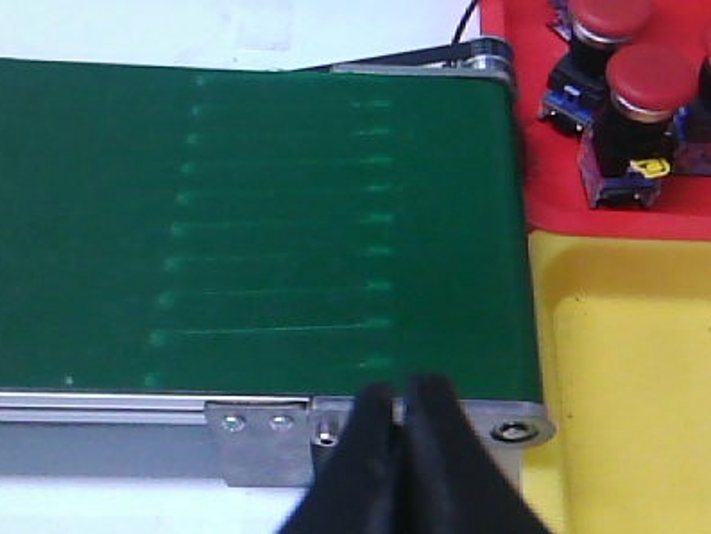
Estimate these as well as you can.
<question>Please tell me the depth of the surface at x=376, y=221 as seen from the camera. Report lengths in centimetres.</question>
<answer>33</answer>
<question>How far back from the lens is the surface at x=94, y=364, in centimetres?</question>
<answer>29</answer>
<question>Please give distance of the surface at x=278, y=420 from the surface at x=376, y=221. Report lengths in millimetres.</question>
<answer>82</answer>
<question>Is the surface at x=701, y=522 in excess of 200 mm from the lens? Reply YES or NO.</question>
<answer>YES.</answer>
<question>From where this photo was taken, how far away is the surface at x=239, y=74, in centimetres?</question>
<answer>37</answer>
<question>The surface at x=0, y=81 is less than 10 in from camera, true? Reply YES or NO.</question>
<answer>NO.</answer>
